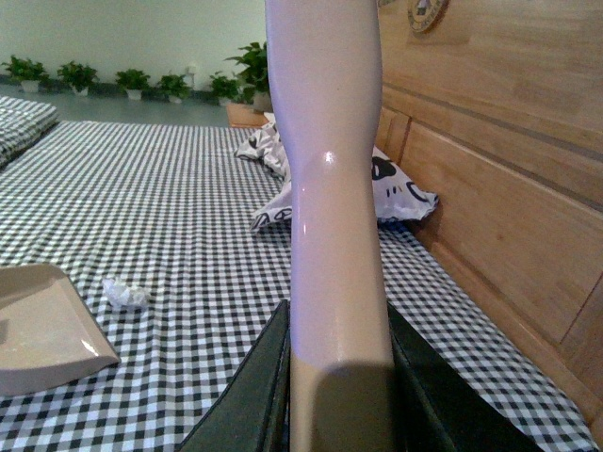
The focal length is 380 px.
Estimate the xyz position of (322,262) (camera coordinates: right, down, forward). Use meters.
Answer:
(0.005, 0.008, 0.088)

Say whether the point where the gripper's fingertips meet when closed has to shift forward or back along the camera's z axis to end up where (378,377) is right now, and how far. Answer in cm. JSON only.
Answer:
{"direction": "back", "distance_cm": 2.3}

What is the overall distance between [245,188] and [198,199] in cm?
14.3

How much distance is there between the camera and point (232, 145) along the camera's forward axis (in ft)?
4.389

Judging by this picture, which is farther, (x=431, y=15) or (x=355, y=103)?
(x=431, y=15)

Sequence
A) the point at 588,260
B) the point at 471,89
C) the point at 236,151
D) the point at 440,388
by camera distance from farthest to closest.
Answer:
the point at 236,151
the point at 471,89
the point at 588,260
the point at 440,388

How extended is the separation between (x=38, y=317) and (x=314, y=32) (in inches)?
22.20

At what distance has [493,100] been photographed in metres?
0.669

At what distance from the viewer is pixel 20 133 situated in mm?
1068

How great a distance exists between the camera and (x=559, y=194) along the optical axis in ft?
1.797

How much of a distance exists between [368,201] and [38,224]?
837mm

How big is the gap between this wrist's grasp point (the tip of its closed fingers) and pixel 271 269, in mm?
602

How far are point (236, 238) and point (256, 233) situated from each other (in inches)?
1.96

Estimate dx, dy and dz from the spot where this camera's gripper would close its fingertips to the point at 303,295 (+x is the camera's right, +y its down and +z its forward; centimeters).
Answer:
(-0.7, -0.7, -1.4)

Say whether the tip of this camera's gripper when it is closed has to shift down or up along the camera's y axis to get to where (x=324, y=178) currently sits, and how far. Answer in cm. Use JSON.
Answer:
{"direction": "up", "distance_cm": 3.6}

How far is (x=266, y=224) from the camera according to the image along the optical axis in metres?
0.784

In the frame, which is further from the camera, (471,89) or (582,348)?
(471,89)

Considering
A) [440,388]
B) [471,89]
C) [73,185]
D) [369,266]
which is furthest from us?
[73,185]

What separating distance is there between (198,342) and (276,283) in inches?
7.22

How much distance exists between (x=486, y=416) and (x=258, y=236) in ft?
2.460

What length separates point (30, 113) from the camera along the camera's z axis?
119.5 centimetres

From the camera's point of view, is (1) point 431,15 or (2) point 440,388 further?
(1) point 431,15

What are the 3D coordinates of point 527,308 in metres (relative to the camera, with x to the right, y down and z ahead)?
(0.361, 0.125, 0.597)

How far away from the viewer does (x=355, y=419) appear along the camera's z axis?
2.88 inches

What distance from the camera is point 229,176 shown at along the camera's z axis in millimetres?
1081

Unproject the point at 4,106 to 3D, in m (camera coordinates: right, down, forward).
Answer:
(-0.957, -0.397, 1.196)

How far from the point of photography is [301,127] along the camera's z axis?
10.7 centimetres
